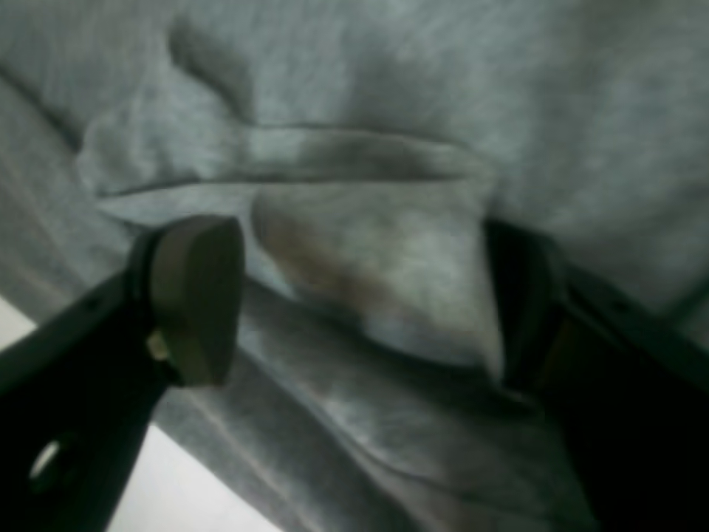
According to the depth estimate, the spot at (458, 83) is 102 mm from the camera.
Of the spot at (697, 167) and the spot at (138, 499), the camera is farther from the spot at (138, 499).
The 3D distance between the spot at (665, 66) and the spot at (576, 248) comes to 40 mm.
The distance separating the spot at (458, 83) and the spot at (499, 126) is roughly 16 mm.
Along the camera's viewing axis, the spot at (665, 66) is 80 mm out.
